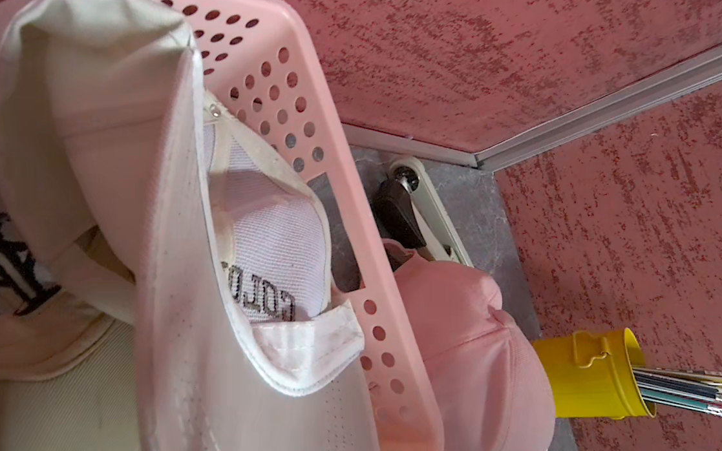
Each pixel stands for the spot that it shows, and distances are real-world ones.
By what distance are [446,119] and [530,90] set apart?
3.77 inches

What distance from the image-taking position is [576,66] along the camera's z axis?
53.6cm

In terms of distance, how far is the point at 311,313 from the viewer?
21.0cm

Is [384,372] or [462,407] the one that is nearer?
[384,372]

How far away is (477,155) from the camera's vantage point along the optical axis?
2.538 feet

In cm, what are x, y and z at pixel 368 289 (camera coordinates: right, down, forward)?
(0.2, 3.5, 25.7)

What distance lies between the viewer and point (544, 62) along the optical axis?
0.49 meters

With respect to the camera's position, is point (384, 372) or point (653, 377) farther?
point (653, 377)

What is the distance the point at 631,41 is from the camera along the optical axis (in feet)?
1.68

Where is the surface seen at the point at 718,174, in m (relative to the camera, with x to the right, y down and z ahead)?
(0.438, -0.060, 0.647)

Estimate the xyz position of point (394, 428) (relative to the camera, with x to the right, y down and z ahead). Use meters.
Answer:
(0.017, 0.110, 0.259)

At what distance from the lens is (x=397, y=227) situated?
0.43m

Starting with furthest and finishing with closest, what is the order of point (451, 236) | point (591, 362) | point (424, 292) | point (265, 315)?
1. point (591, 362)
2. point (451, 236)
3. point (424, 292)
4. point (265, 315)

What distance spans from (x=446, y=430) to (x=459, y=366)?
0.04 meters

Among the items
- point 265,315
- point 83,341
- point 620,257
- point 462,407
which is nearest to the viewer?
point 83,341

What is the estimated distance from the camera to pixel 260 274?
188 mm

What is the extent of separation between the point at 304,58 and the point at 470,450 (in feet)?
0.82

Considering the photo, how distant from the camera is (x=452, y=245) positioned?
1.559 feet

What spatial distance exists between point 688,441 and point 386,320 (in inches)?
24.40

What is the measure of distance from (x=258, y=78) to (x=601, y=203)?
60.5 centimetres

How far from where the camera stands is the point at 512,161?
29.99 inches

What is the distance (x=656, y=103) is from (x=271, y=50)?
60.1 cm

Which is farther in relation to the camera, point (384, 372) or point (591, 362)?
point (591, 362)
